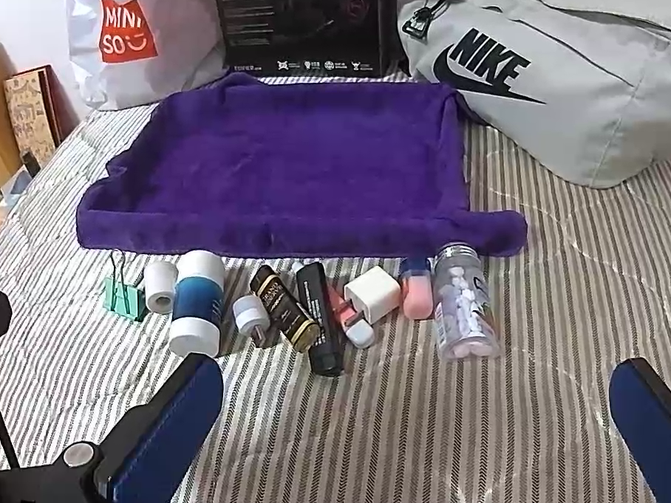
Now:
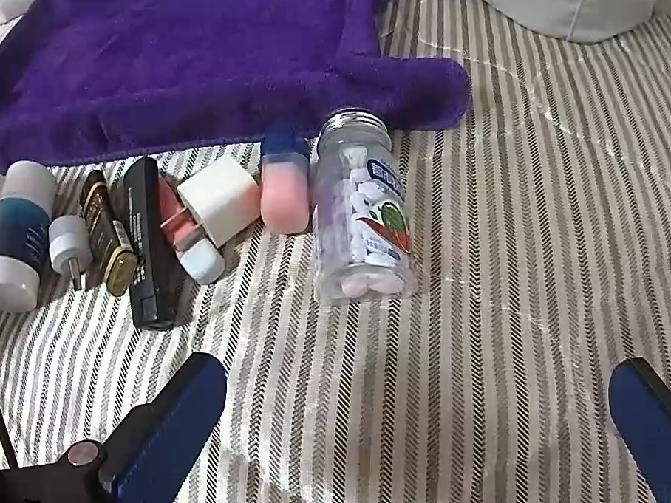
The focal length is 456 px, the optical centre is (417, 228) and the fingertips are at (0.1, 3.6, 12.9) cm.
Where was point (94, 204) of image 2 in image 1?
[274, 290]
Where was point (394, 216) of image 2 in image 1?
[487, 310]
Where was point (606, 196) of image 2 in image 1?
[610, 297]
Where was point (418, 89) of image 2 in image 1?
[496, 232]
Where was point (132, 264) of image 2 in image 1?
[316, 332]
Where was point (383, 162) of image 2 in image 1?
[481, 278]
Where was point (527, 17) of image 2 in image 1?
[562, 170]
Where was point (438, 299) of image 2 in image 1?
[510, 360]
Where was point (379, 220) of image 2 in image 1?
[483, 313]
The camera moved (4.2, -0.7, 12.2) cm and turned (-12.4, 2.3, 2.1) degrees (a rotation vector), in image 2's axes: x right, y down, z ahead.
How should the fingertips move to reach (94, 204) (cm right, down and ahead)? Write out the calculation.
Same point in image 1: (274, 290)
Lens distortion: too large to triangulate
Depth ~ 17.8 cm
Right of the camera ~ -15.5 cm
Down from the camera ~ -1.1 cm
From the fingertips = (right, down, depth) - fingertips = (-15.5, -1.1, 17.8) - (0.1, 3.6, 12.9) = (-15.6, -4.7, 4.9) cm
Between the fingers? no
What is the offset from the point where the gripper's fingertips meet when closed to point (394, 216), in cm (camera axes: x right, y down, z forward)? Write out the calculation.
Same point in image 1: (487, 310)
Lens distortion: small
With the camera's turn undone = (487, 310) rotated by (12.4, -2.3, -2.1) degrees = (469, 208)
Disparity in x = 469 - 394 = 75 px
Pixels from centre = 469 - 417 = 52 px
Depth = (focal length * move right - pixels from centre * move ahead) / disparity = (456 * 4.2 - 52 * 12.2) / 75 = (1915.2 - 634.4) / 75 = 1280.8 / 75 = 17.1 cm
Right of the camera = (x - centre x) * depth / focal length = (394 - 417) * 17.1 / 456 = -0.9 cm
Down from the camera = (y - centre y) * depth / focal length = (216 - 228) * 17.1 / 456 = -0.5 cm
From the fingertips = (right, down, depth) - fingertips = (-0.9, -0.5, 17.1) - (0.1, 3.6, 12.9) = (-1.0, -4.1, 4.2) cm
Between the fingers? no
